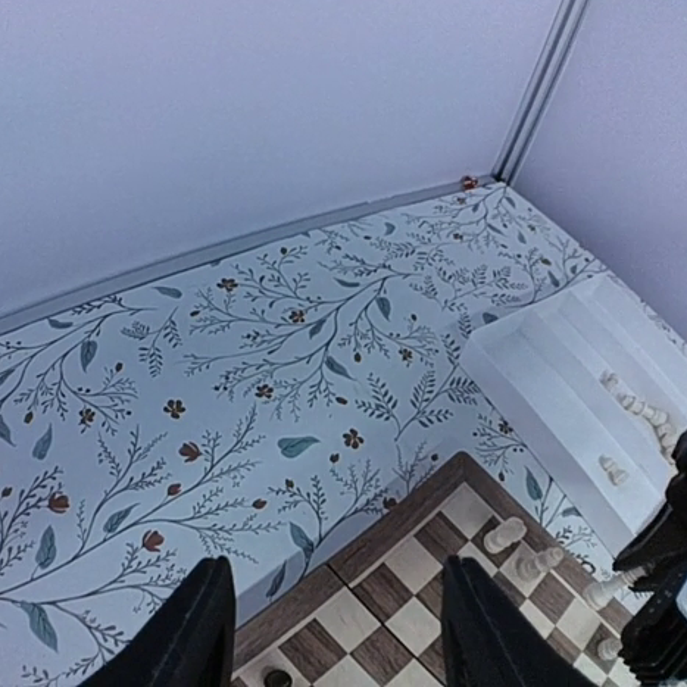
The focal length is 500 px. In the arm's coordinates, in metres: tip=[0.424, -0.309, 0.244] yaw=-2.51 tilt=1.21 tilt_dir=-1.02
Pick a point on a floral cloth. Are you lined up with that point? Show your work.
Floral cloth: pixel (241, 406)
Going straight down, the gripper lands at: (261, 661)
Offset right in the picture ≈ -0.028 m
Offset up in the picture ≈ 0.194 m
Picture right, in the arm's axes = (cos(yaw), sin(yaw)) = (cos(-2.51), sin(-2.51)) = (-0.807, -0.590)
Picture up, in the arm's axes = (-sin(yaw), cos(yaw)) = (0.590, -0.807)
Move = offset right × picture right + offset up × picture up = -0.028 × (-0.807, -0.590) + 0.194 × (0.590, -0.807) = (0.137, -0.140) m
New position = tip + move = (0.424, -0.309) + (0.137, -0.140) = (0.561, -0.449) m
Distance to move = √(0.137² + (-0.140)²) = 0.196 m
Lined up (within 0.02 m)? 0.196 ≥ 0.02, so no
